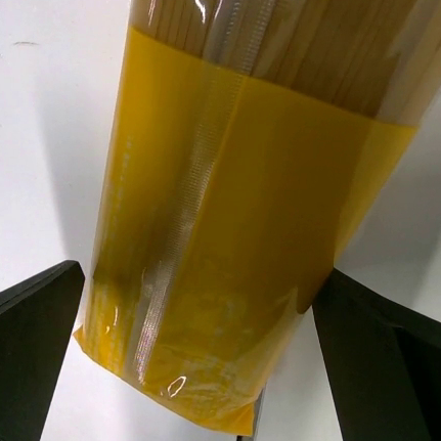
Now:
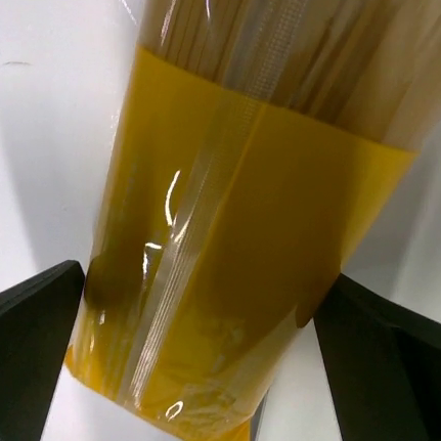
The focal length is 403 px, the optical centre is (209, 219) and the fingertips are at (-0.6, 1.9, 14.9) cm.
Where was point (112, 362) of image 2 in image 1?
[116, 338]
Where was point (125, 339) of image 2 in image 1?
[127, 315]
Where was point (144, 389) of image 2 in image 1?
[147, 364]
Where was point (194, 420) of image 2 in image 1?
[196, 397]
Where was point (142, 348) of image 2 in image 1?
[143, 324]
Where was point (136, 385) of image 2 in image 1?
[139, 360]
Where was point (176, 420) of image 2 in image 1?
[178, 396]
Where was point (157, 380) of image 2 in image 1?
[158, 355]
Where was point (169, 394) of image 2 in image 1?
[170, 370]
